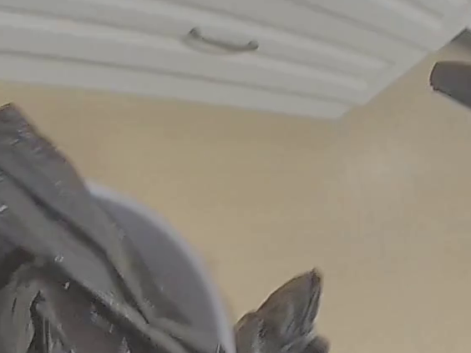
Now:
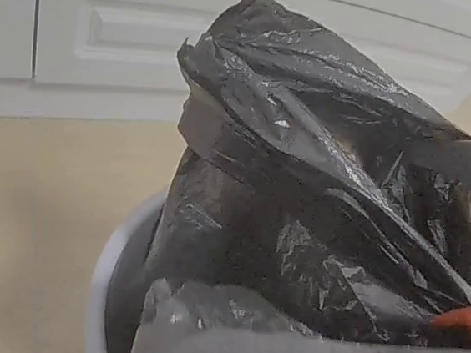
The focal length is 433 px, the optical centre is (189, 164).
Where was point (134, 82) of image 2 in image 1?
[16, 45]
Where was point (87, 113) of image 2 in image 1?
out of view
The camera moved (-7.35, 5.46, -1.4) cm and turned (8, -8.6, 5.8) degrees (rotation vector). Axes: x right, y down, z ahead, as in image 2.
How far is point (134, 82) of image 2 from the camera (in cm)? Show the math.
Same point in image 1: (16, 45)
Lens distortion: too large to triangulate
Depth ≈ 57.7 cm
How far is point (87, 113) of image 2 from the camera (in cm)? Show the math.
Same point in image 1: out of view, so can't triangulate
Depth ≈ 61.6 cm
